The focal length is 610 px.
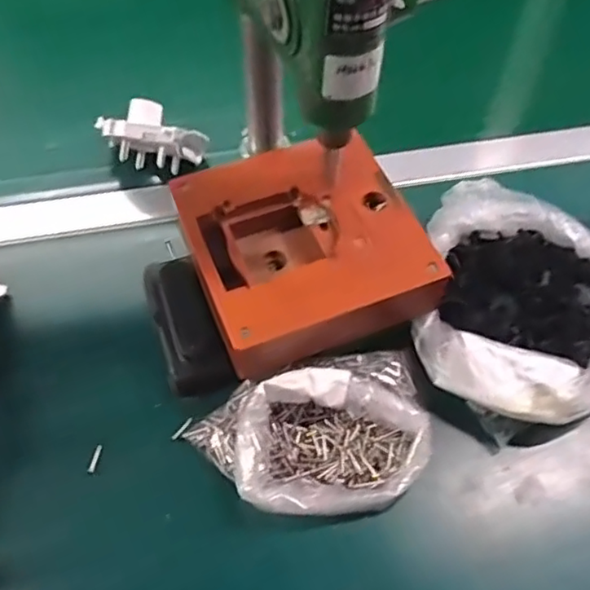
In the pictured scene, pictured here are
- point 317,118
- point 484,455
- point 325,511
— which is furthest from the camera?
point 484,455

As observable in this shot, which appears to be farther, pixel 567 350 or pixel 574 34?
pixel 574 34

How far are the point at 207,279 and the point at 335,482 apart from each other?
15.4 cm

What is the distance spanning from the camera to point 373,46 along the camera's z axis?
29.9 centimetres

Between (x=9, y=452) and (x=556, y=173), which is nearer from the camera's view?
(x=9, y=452)

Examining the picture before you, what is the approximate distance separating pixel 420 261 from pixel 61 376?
0.256m

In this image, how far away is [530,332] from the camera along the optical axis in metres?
0.427

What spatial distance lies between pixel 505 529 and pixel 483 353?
4.42 inches

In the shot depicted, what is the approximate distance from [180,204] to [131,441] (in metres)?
0.166

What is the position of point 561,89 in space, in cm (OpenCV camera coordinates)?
(44.4, -34.2, 102.4)

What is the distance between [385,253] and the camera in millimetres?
407

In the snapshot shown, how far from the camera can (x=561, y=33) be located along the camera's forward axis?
0.967 m

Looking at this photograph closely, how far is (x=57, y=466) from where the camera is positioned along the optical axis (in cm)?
39.2

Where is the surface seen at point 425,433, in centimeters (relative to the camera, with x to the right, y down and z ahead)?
(8.3, 8.9, 39.2)

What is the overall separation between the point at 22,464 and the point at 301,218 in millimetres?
245

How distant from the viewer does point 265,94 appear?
0.435 metres

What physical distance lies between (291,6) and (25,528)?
336 millimetres

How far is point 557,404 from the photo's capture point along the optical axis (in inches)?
15.39

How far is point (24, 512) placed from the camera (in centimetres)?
37.8

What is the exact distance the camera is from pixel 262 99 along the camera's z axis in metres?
0.439

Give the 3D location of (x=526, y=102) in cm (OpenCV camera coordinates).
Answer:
(41.6, -34.6, 110.4)

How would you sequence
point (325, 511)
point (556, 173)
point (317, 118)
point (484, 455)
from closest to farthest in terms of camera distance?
point (317, 118), point (325, 511), point (484, 455), point (556, 173)

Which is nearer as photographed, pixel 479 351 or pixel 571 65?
pixel 479 351
